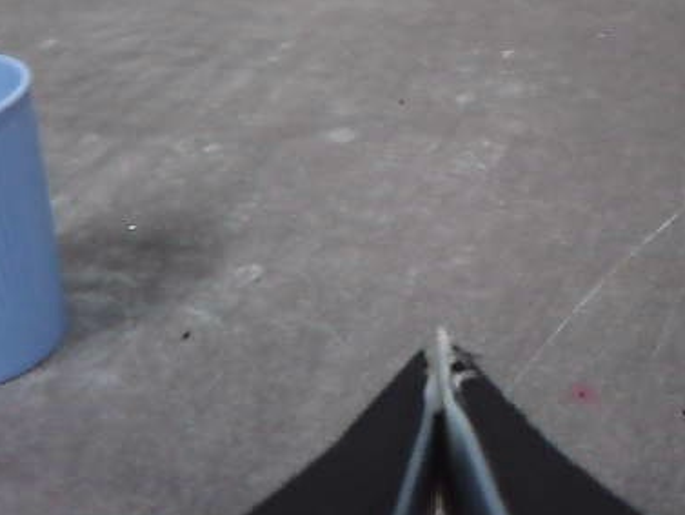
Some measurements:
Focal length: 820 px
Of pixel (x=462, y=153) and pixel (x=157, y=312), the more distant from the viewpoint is pixel (x=462, y=153).
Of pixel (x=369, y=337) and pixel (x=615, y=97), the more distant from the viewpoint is pixel (x=615, y=97).
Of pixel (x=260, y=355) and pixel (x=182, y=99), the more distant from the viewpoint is pixel (x=182, y=99).
